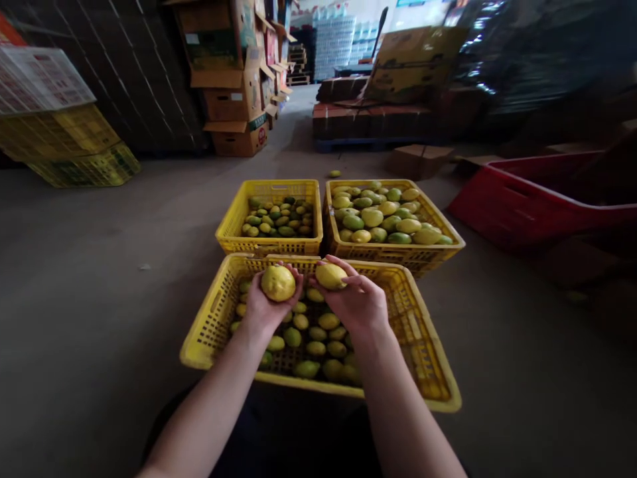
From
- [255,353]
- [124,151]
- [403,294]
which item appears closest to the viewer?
[255,353]

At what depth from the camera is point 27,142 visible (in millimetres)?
827

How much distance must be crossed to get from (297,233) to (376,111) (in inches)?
58.93

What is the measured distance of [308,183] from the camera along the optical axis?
96.8cm

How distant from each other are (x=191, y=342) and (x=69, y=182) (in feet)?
6.43

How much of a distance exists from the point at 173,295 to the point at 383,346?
722 mm

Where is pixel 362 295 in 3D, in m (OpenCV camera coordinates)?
(0.054, 0.100, 0.307)

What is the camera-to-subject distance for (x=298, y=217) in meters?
0.97

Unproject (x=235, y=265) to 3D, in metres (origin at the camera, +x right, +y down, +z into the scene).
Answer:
(-0.256, 0.111, 0.609)

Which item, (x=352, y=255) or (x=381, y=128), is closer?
(x=352, y=255)

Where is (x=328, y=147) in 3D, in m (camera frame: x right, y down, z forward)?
(0.069, -1.002, 1.767)

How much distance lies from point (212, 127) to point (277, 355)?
6.326 ft

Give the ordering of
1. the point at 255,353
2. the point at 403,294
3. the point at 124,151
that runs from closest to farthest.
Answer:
the point at 255,353 → the point at 403,294 → the point at 124,151

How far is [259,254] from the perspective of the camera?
708 mm

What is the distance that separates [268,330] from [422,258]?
618 millimetres

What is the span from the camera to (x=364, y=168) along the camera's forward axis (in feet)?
5.32

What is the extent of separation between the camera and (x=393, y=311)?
0.66 meters

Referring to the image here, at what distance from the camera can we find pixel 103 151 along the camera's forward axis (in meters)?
1.13

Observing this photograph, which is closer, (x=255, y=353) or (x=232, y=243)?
(x=255, y=353)

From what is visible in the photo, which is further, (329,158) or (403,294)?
(329,158)

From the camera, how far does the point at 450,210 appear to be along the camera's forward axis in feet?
4.32

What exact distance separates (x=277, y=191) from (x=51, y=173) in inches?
68.16

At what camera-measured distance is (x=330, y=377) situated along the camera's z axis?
0.58m
